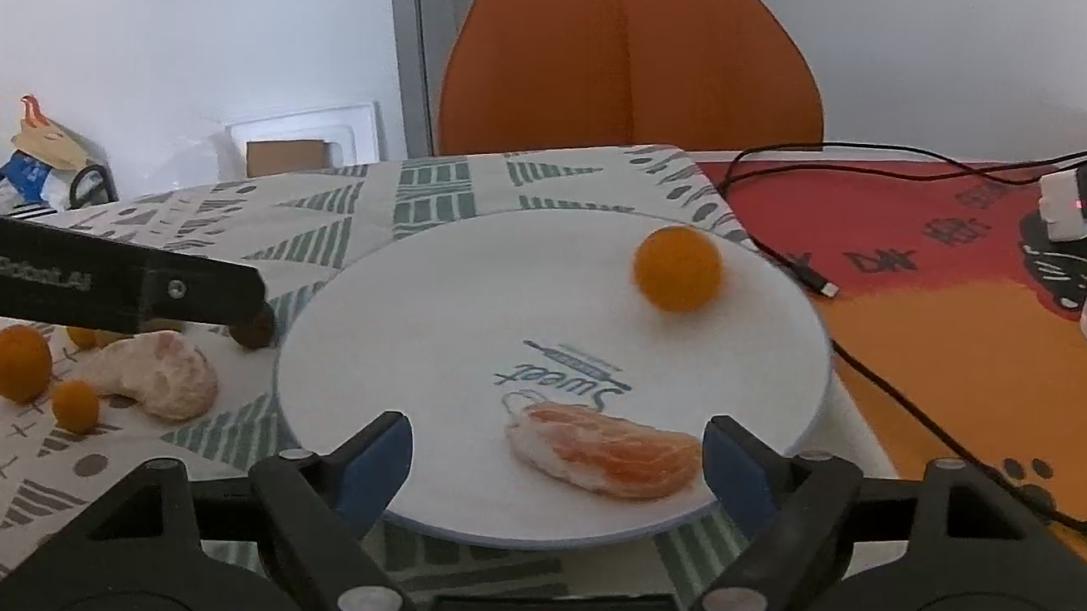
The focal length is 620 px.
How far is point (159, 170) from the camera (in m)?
1.486
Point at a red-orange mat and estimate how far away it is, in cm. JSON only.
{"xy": [953, 325], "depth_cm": 28.6}
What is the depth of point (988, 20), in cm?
63.0
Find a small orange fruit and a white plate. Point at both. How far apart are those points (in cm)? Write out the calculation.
Small orange fruit: pixel (678, 267), depth: about 25.7 cm
White plate: pixel (404, 325), depth: about 26.7 cm
Difference in the image plane: about 12.0 cm
Depth difference = 26.7 - 25.7 = 1.0 cm
Distance = sqrt(difference in the image plane^2 + depth difference^2) = sqrt(12.0^2 + 1.0^2) = 12.0 cm
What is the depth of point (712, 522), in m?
0.188
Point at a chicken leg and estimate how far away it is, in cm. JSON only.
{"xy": [158, 375], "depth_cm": 24.0}
